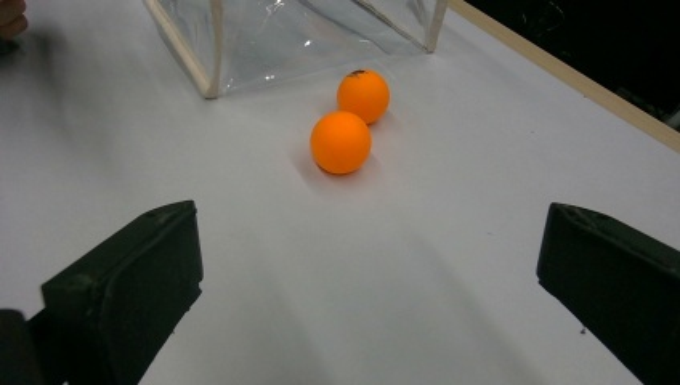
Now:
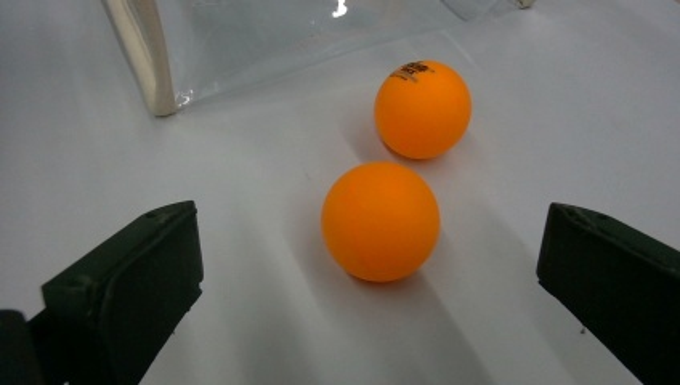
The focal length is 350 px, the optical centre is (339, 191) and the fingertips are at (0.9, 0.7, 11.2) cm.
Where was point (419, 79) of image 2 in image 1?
[360, 77]
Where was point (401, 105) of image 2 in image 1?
[351, 89]
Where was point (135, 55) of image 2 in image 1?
[189, 64]
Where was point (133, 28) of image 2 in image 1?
[186, 49]
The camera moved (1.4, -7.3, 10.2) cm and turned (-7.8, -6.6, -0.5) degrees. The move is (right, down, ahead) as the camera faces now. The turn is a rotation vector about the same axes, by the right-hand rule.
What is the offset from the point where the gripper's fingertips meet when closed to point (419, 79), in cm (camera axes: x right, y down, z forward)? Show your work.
In image 1: (360, 77)
Lens distortion: small
Corrected for the turn = (360, 77) rotated by (7.8, 6.6, 0.5) degrees = (405, 20)
Shift in y = 20 - 79 = -59 px
Pixels from centre = 20 - 191 = -171 px
Depth = (focal length * move down - pixels from centre * move ahead) / shift = (350 * (-7.3) - (-171) * 10.2) / (-59) = (-2555 - (-1744.2)) / (-59) = -810.8 / (-59) = 13.7 cm
Right of the camera = (x - centre x) * depth / focal length = (419 - 339) * 13.7 / 350 = 3.1 cm
Down from the camera = (y - centre y) * depth / focal length = (79 - 191) * 13.7 / 350 = -4.4 cm
Offset = (right, down, depth) - fingertips = (3.1, -4.4, 13.7) - (0.9, 0.7, 11.2) = (2.2, -5.1, 2.5) cm
Would the fingertips close on that exact spot? no
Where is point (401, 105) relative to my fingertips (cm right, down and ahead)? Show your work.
In image 1: (351, 89)
Lens distortion: small
Corrected for the turn = (351, 89) rotated by (7.8, 6.6, 0.5) degrees = (395, 34)
Shift in y = 34 - 105 = -71 px
Pixels from centre = 34 - 191 = -157 px
Depth = (focal length * move down - pixels from centre * move ahead) / shift = (350 * (-7.3) - (-157) * 10.2) / (-71) = (-2555 - (-1601.4)) / (-71) = -953.6 / (-71) = 13.4 cm
Right of the camera = (x - centre x) * depth / focal length = (401 - 339) * 13.4 / 350 = 2.4 cm
Down from the camera = (y - centre y) * depth / focal length = (105 - 191) * 13.4 / 350 = -3.3 cm
Offset = (right, down, depth) - fingertips = (2.4, -3.3, 13.4) - (0.9, 0.7, 11.2) = (1.5, -4.0, 2.2) cm
Would the fingertips close on that exact spot? no
